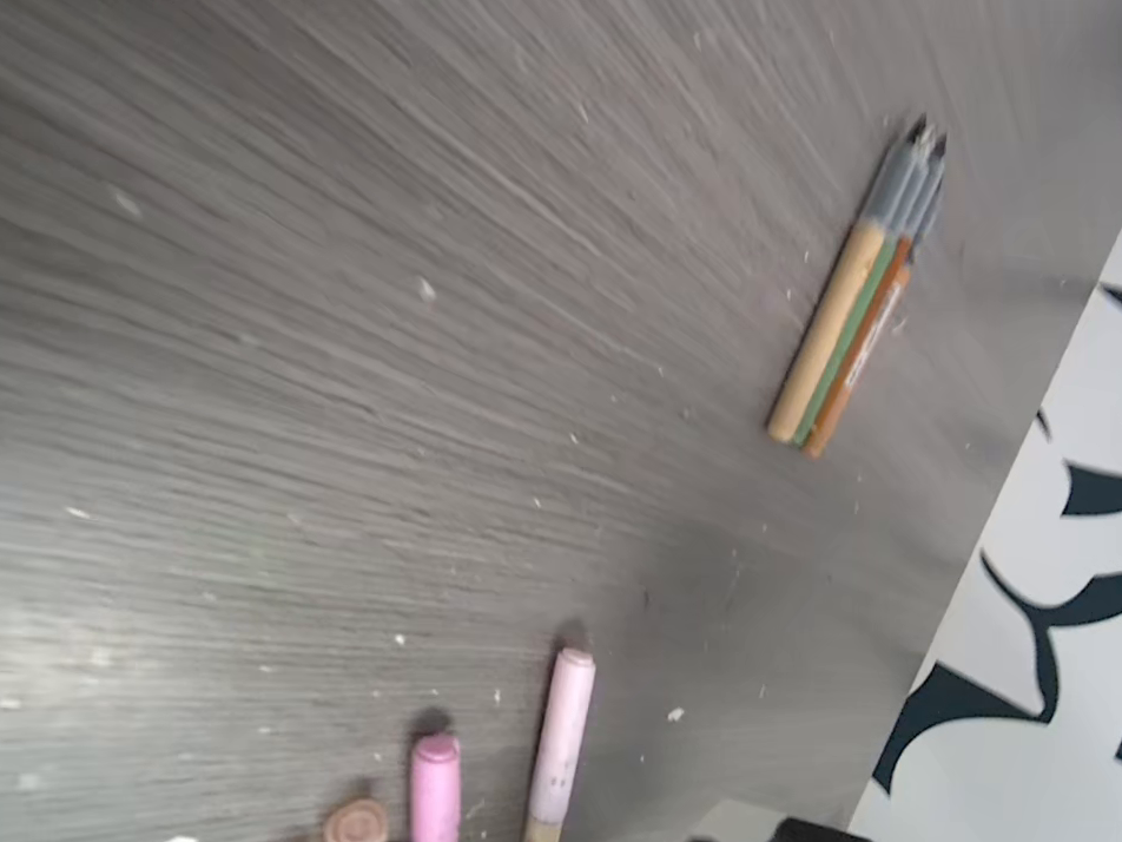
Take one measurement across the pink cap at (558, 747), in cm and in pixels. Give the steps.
Real size ≈ 6.0 cm
Edges: (544, 822), (579, 648)
Size in pixels = √((579 - 544)² + (822 - 648)²) = 177 px
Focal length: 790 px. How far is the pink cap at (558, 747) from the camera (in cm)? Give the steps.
Depth = focal length × real size / size in pixels = 790 × 6.0 / 177 = 26.8 cm
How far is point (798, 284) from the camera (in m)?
0.286
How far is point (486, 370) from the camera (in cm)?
19.1
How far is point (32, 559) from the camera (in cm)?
13.3
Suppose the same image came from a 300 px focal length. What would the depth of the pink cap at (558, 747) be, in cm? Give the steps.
Depth = focal length × real size / size in pixels = 300 × 6.0 / 177 = 10.2 cm
